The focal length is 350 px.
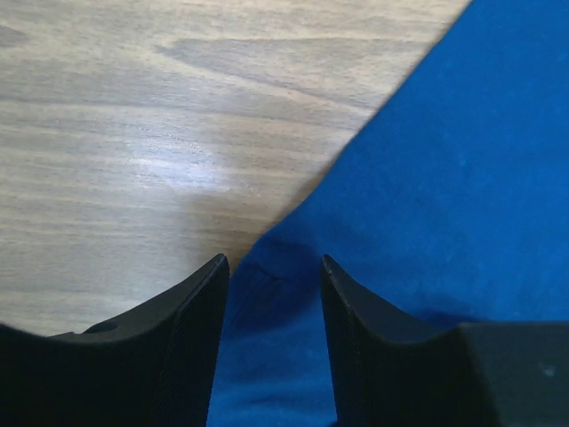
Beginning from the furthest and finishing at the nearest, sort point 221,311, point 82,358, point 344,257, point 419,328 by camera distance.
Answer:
1. point 344,257
2. point 221,311
3. point 419,328
4. point 82,358

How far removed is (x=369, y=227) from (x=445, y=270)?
0.144 feet

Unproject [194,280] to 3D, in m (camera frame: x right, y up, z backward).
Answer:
(-0.030, -0.020, -0.111)

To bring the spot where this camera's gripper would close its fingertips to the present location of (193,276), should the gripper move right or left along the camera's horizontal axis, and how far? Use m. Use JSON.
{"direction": "left", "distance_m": 0.025}

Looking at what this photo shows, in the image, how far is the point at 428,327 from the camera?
2.88 inches

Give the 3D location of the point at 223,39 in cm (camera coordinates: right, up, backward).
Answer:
(-2.6, 7.2, -14.0)

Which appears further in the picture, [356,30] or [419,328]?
[356,30]

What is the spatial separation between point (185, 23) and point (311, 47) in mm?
52

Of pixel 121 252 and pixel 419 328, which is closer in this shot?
pixel 419 328

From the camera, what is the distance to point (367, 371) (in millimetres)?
62

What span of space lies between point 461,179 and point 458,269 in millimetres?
42

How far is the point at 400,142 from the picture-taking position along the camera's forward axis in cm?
15.2

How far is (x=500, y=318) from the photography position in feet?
0.563

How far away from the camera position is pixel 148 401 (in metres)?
0.066

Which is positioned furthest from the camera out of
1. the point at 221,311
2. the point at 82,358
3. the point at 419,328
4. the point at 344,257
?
the point at 344,257

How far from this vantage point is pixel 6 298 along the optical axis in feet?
0.491

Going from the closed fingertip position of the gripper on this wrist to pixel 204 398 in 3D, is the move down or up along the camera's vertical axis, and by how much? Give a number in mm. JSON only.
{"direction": "down", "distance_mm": 38}

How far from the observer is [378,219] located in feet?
0.511

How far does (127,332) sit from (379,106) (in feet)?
0.427

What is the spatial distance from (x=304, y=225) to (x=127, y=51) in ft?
0.332

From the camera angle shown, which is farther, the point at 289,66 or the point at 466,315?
the point at 466,315

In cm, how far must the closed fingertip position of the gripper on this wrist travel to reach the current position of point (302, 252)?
1.5

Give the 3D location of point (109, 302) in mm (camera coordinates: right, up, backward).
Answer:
(-79, -38, -154)

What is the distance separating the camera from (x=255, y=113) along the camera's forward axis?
0.480 ft

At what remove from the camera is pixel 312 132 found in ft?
0.492

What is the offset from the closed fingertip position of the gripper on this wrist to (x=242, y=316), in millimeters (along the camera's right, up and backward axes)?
(-14, -26, -9)

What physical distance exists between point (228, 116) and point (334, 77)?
4.8cm
